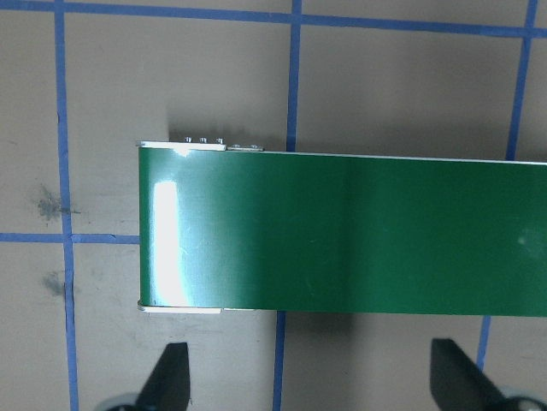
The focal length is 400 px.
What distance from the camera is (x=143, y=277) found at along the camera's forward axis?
1.221 ft

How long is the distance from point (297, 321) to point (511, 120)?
325 mm

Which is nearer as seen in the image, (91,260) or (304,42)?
(304,42)

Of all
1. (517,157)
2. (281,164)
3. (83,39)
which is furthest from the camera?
(517,157)

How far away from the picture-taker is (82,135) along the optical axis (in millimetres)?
418

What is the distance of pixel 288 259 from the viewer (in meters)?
0.372

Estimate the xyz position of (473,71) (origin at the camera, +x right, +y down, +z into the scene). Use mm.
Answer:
(207, -140, 419)

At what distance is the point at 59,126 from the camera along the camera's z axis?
1.365 feet

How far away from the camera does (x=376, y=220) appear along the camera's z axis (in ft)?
1.213

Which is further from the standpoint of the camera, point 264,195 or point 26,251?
point 26,251

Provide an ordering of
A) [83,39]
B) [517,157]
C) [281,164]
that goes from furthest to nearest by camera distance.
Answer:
[517,157] → [83,39] → [281,164]

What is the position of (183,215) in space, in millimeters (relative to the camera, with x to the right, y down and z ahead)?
(-88, 11, 364)

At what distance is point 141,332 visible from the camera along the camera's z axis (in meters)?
0.454

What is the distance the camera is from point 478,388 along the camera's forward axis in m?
0.111

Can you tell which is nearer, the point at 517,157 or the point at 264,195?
the point at 264,195

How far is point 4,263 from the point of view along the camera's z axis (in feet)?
1.435

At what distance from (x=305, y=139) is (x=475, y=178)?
0.561ft

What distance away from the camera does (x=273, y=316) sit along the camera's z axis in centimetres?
45.5

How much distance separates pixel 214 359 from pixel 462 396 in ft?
1.269

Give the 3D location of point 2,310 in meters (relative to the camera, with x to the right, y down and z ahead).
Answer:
(-0.314, 0.122, 0.446)

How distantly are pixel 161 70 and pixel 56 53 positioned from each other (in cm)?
10.7

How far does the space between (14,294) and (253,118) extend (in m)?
0.333

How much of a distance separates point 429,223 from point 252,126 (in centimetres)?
20.3
